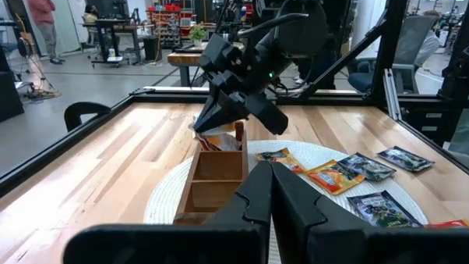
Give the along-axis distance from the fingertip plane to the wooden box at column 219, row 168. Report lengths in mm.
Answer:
In the gripper's forward direction, the gap from the tips to the wooden box at column 219, row 168 measures 242 mm.
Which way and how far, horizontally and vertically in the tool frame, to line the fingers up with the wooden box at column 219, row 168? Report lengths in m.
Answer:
The alignment correction needed for the wooden box at column 219, row 168 in the gripper frame is 0.059 m left and 0.127 m down.
